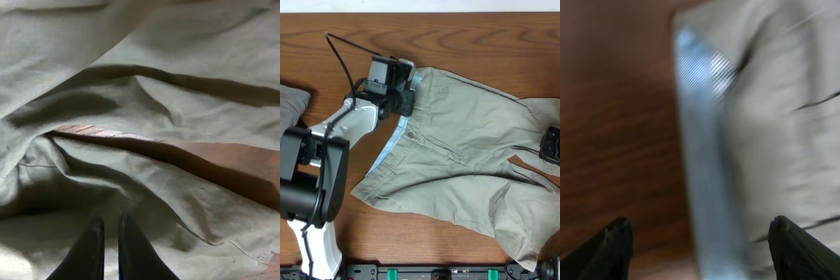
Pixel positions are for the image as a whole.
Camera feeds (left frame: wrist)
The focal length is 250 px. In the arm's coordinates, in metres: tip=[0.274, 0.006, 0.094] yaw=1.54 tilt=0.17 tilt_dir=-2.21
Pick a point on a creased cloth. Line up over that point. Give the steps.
Creased cloth: at (18, 93)
Going straight down, the gripper lands at: (129, 140)
Gap right in the image ≈ -0.078 m
Gap up in the image ≈ 0.037 m
Image right, in the arm's axes = (cos(yaw), sin(yaw)) = (cos(1.54), sin(1.54)) = (0.031, 1.000)
Image up, in the arm's axes = (-sin(yaw), cos(yaw)) = (-1.000, 0.031)
Move = gap right * image right + gap up * image up = -0.078 * (0.031, 1.000) + 0.037 * (-1.000, 0.031) = (-0.039, -0.077) m
Goal = tip + move = (0.274, 0.006) + (-0.039, -0.077) = (0.235, -0.071) m
Distance to move = sqrt((-0.039)^2 + (-0.077)^2) = 0.086 m
Lined up already (within 0.02 m)? 0.086 >= 0.02, so no
